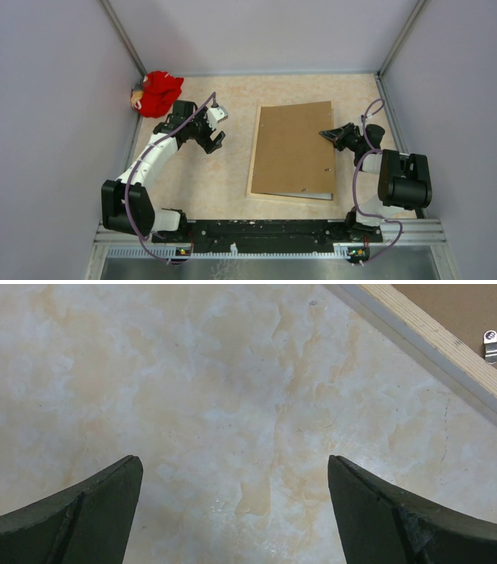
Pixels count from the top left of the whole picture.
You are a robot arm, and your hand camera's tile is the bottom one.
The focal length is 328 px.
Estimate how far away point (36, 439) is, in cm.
29.4
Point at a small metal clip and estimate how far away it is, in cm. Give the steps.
Position in the image: (490, 347)
Edges: (489, 330), (492, 364)
Size in pixels = √((492 - 489)² + (364 - 330)²) = 34 px
Real size ≈ 2.4 cm
Distance from the camera = focal length · real size / size in pixels = 328 · 2.4 / 34 = 23.2 cm
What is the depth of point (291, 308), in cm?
26.0
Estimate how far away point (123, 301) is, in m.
0.275
